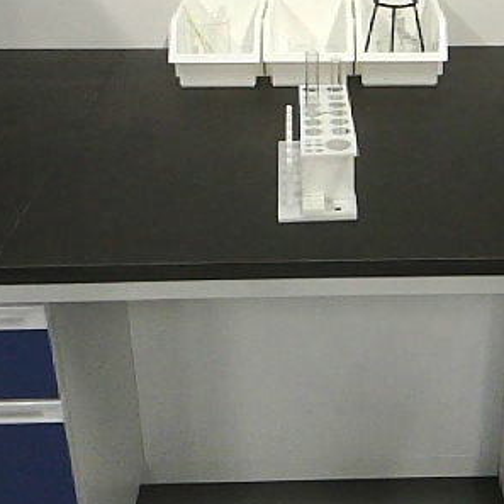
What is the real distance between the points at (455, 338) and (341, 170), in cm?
55.9
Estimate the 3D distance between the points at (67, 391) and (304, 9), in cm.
81.7
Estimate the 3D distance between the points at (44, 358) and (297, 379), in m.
0.558
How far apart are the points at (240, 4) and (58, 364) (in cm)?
77.4
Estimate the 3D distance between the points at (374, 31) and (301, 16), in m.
0.141
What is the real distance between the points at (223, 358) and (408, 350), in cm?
32.6
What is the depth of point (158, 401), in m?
1.519
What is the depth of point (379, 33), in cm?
157.9
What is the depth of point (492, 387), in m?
1.526
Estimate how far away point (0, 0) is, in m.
1.598
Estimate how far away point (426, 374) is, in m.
1.509
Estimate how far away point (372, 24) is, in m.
1.570
